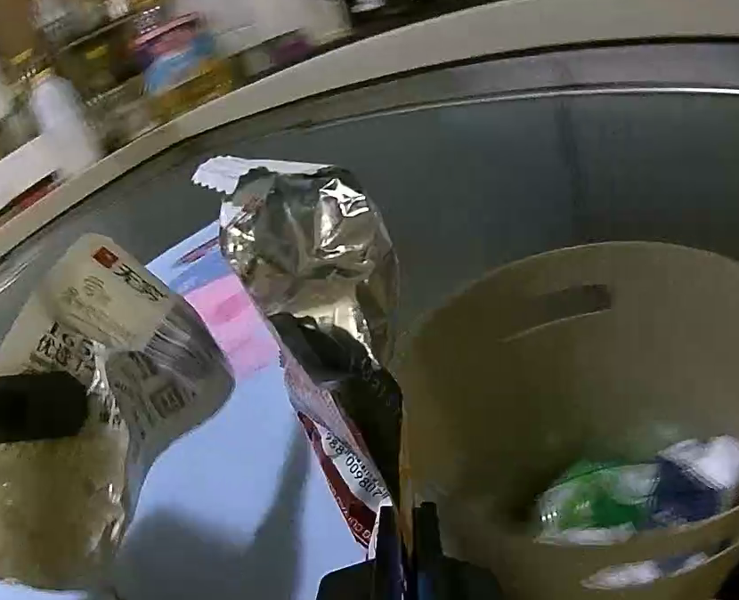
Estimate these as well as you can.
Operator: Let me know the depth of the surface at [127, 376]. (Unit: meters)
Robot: 0.149 m from the camera.
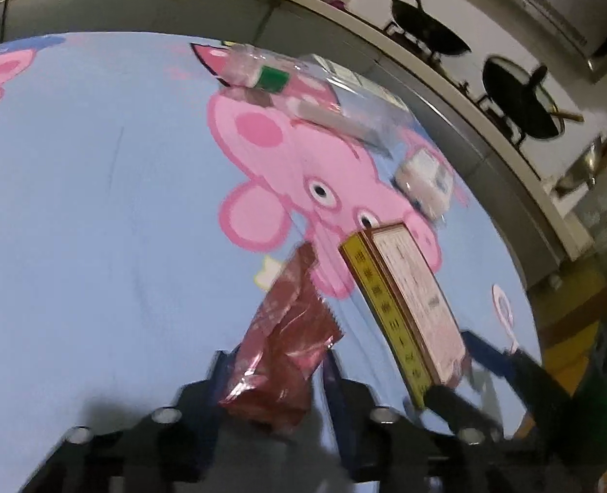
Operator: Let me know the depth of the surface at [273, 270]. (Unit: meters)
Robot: 0.161 m from the camera.
